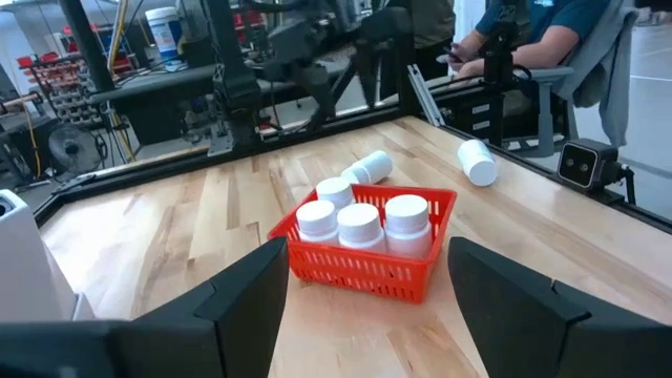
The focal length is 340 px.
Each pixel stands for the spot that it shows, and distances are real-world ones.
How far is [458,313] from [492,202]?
7.03 inches

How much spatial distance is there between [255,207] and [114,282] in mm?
192

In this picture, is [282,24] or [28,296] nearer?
[28,296]

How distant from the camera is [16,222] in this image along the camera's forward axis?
8.48 inches

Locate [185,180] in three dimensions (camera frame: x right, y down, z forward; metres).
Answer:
(-0.293, -0.024, 0.646)

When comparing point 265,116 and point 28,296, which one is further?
point 265,116

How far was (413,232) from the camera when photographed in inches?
11.02

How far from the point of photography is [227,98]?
0.63 m

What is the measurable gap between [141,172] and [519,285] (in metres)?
0.75

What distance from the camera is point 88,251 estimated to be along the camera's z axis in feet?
1.53

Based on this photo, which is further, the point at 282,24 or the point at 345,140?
the point at 345,140

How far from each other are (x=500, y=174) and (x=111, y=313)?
482 millimetres

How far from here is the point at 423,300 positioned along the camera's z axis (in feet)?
0.93

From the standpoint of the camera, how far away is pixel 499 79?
77.8cm

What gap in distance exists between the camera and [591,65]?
51.46 inches

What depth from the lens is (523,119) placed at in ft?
4.75

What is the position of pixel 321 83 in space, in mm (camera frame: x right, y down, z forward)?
(-22, -140, 437)
